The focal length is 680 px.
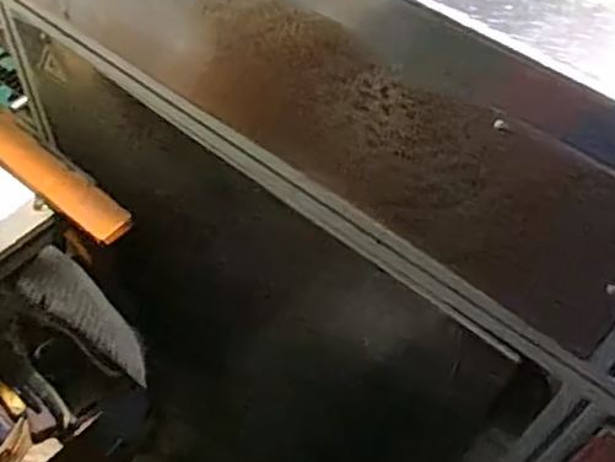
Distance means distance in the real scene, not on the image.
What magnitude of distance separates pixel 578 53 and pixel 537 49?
1.8cm

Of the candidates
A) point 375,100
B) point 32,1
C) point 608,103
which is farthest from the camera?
point 32,1

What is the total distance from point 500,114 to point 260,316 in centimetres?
84.7

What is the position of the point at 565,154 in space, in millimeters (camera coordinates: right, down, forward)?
(120, -36, 315)

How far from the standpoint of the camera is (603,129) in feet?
0.972

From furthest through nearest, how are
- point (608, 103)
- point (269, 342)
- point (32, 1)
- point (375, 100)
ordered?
point (269, 342) → point (32, 1) → point (375, 100) → point (608, 103)

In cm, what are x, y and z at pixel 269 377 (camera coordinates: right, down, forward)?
(-6.3, 24.4, 115.2)

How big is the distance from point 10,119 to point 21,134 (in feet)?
0.075

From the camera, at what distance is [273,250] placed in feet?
3.618

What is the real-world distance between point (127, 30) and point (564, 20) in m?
0.319

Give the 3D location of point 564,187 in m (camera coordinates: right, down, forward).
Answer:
(0.123, -0.021, 0.326)

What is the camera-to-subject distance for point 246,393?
1.145 m

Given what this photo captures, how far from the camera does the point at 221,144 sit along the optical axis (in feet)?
1.675

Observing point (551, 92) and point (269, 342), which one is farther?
point (269, 342)

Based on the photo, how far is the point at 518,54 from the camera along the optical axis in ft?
0.993

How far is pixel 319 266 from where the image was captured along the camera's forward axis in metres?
1.127

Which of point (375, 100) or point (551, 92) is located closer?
point (551, 92)

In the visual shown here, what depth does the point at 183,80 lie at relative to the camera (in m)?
0.494

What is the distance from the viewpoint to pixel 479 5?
31.4cm

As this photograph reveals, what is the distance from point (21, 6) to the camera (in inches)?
23.39

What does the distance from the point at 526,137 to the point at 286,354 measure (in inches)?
34.56

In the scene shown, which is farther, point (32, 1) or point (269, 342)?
point (269, 342)
